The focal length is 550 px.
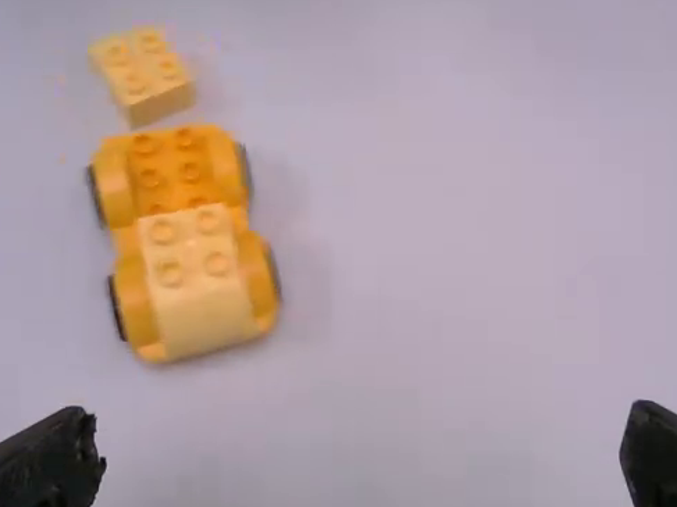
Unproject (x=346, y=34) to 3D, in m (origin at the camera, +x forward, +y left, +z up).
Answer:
(0.300, -0.005, 0.123)

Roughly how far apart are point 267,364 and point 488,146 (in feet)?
0.54

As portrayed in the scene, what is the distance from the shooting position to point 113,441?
0.21 meters

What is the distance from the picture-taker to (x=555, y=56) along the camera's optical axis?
32.8cm

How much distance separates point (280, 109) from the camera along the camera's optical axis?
273 mm

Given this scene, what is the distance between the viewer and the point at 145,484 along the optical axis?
20.3 cm

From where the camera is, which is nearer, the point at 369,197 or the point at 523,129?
the point at 369,197

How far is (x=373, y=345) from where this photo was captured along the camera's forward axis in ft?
0.78

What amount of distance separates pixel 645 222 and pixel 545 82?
10.0 centimetres

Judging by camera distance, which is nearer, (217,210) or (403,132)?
(217,210)

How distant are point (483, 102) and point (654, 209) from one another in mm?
114

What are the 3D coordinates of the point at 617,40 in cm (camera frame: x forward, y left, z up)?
(34.5, -18.3, 13.9)

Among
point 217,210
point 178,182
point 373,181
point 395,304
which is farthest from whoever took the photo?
point 373,181

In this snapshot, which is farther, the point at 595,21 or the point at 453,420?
the point at 595,21

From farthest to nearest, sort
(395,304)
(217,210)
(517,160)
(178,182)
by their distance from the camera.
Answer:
(517,160) > (395,304) > (178,182) > (217,210)

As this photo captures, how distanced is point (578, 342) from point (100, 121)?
24.8 cm

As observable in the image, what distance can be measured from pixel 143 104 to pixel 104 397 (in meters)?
0.12

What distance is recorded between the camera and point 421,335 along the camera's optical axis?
24.5cm

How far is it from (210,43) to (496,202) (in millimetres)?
169

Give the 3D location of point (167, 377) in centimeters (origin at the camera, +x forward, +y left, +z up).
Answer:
(21.8, 6.7, -4.9)

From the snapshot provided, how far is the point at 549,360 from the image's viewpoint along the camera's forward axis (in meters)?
0.25

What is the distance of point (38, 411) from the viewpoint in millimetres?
205

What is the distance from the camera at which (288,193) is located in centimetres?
25.7
